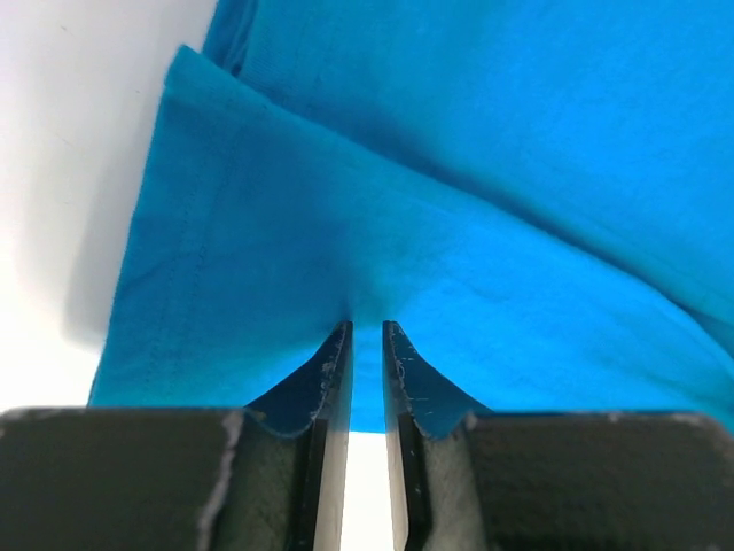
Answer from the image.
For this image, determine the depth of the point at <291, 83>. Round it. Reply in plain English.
It's roughly 11 centimeters from the lens.

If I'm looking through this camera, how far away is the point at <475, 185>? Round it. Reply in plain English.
About 14 centimeters.

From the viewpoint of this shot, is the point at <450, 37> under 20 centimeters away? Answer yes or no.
yes

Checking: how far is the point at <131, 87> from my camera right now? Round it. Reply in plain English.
11 centimeters from the camera.

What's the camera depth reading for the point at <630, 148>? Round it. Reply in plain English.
Looks like 15 centimeters.

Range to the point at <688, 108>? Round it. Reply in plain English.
Approximately 15 centimeters.

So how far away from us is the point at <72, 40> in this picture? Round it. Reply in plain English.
I'd estimate 10 centimeters.

